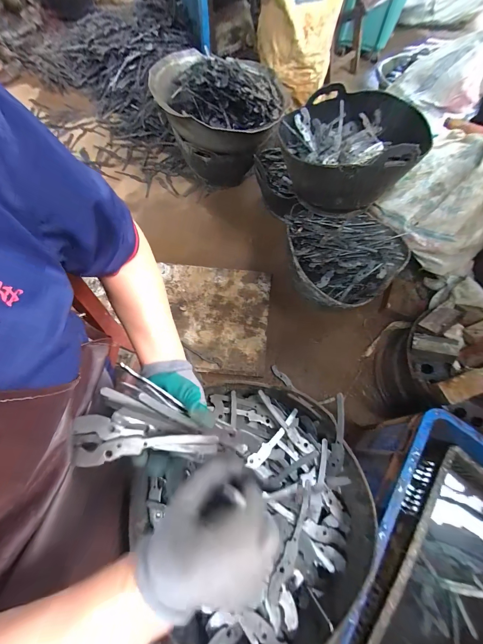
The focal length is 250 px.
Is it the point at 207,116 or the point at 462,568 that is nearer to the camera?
the point at 462,568

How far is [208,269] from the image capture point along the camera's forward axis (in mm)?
1008

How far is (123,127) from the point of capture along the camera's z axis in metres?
1.49

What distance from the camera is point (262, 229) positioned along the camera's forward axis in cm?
115.5

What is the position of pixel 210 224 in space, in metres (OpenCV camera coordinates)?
(-0.150, -0.477, 1.205)

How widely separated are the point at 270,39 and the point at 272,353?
2.22 m

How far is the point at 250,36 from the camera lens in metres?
1.75

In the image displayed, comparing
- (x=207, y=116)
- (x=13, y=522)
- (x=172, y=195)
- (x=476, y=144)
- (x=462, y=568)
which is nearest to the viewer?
(x=13, y=522)

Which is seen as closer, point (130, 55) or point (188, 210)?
point (188, 210)

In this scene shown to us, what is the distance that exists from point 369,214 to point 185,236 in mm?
801

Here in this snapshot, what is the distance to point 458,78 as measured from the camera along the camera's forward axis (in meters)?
1.09

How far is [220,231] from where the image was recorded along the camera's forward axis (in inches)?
47.19

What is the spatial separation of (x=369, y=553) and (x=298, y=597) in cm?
14.9

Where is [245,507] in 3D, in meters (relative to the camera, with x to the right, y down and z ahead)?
(0.003, 0.134, 0.178)

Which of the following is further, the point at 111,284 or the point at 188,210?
the point at 188,210

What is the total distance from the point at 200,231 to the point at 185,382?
1.02 metres

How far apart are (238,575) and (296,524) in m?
0.30

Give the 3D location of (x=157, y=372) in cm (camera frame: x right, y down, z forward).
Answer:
(-11.7, 7.0, 34.6)

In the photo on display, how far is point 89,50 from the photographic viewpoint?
169.3 cm

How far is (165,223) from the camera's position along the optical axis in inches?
46.22

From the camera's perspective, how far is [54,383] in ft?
0.68

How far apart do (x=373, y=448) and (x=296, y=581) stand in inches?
12.60

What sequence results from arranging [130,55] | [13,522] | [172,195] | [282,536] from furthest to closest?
[130,55] → [172,195] → [282,536] → [13,522]
